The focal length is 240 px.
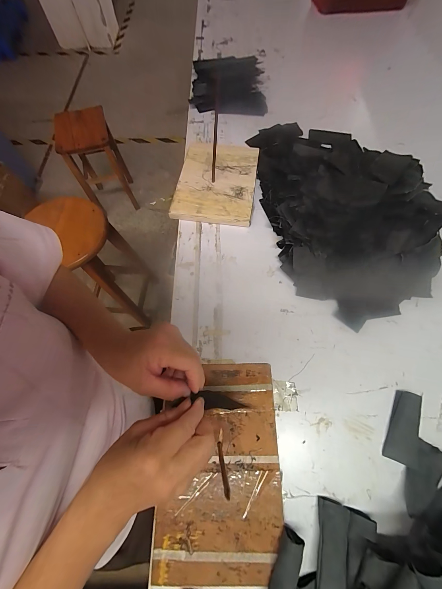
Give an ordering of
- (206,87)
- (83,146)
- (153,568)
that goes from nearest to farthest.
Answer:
(153,568) < (206,87) < (83,146)

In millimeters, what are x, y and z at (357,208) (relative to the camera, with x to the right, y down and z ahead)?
(252, -160, 439)

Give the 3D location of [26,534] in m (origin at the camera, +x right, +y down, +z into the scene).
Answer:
(-0.156, 0.192, 0.190)

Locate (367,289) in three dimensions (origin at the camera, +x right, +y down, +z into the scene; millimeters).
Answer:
(274, -10, 442)

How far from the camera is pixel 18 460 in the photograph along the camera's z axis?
19.1 cm

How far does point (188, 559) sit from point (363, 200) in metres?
0.617

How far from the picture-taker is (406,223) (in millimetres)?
402

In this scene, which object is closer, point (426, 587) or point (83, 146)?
point (426, 587)

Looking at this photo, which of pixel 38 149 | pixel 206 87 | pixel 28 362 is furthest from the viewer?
pixel 38 149

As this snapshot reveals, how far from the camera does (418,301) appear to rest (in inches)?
18.43

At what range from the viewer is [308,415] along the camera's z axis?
390mm

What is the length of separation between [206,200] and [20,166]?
1902mm

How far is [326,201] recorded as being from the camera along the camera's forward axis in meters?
0.463

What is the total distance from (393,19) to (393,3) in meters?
0.086

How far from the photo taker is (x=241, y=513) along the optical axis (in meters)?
0.328

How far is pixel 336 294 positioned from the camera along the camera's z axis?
0.458 metres

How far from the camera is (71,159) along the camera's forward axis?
121.0 cm

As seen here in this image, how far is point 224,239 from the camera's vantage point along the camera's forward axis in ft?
1.758

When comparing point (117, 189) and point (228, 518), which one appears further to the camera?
point (117, 189)

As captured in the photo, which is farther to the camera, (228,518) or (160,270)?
(160,270)

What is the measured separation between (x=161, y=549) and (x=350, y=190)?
2.105 feet

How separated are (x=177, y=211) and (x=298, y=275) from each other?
30.5 cm

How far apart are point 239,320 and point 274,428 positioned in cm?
18.8
